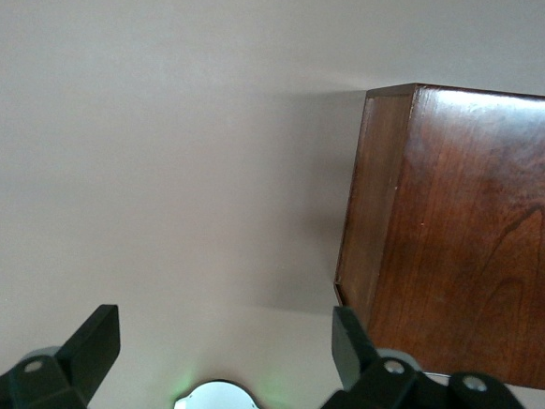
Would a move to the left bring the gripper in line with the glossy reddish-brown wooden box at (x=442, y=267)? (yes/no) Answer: No.
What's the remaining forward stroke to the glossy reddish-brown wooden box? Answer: 25.1 cm.
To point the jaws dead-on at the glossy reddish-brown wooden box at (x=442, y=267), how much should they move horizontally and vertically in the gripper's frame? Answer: 23.5 cm to the right and 5.3 cm down.
